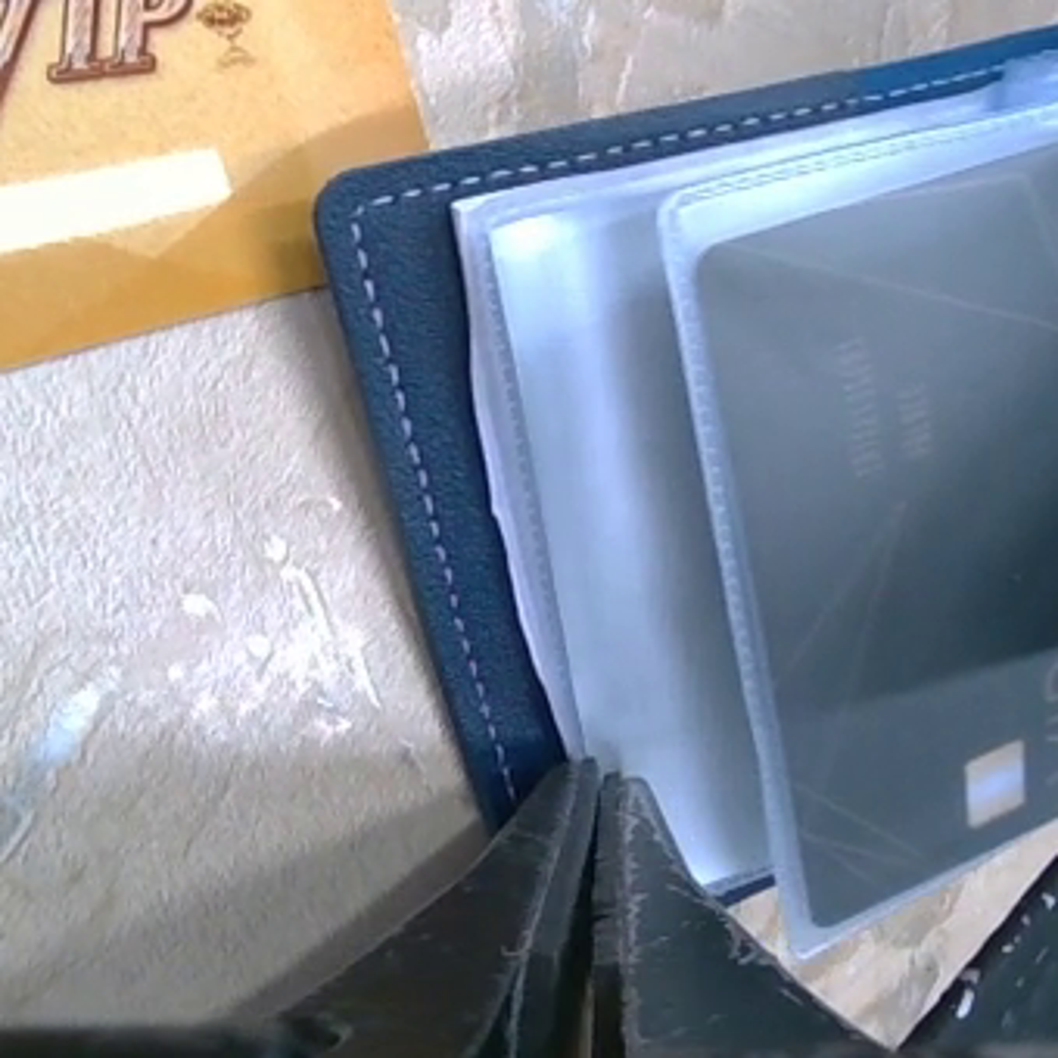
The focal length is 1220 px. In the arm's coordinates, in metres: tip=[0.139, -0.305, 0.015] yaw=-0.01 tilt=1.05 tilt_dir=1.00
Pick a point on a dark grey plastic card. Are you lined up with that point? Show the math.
Dark grey plastic card: at (922, 359)
Where the gripper would land, going straight down: (562, 794)
Offset right in the image ~ 0.010 m
Offset up in the image ~ 0.050 m
Image right, in the arm's axes = (cos(yaw), sin(yaw)) = (cos(-0.01), sin(-0.01)) = (1.000, -0.010)
Image up, in the arm's axes = (-sin(yaw), cos(yaw)) = (0.010, 1.000)
Move = offset right * image right + offset up * image up = 0.010 * (1.000, -0.010) + 0.050 * (0.010, 1.000) = (0.011, 0.050) m
Goal = tip + move = (0.139, -0.305) + (0.011, 0.050) = (0.150, -0.255) m
Length of the move = sqrt(0.011**2 + 0.050**2) = 0.051 m
Lined up (within 0.02 m)? 0.051 >= 0.02, so no
